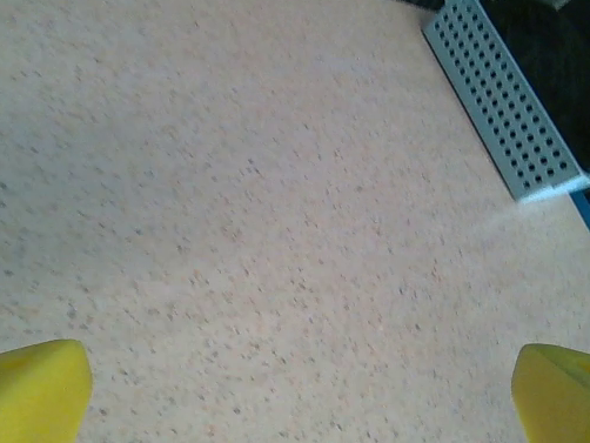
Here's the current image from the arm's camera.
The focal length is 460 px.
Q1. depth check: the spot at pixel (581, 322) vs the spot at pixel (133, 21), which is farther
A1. the spot at pixel (581, 322)

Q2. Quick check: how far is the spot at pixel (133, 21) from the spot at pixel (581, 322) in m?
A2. 0.547 m

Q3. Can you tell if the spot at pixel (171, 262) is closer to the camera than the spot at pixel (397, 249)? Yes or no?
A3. yes

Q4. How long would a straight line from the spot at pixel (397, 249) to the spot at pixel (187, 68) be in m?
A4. 0.236 m

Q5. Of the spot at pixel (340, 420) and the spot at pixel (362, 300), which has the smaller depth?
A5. the spot at pixel (340, 420)

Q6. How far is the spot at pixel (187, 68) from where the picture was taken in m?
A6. 0.366 m

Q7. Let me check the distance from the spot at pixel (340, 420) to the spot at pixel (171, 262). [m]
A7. 0.152 m

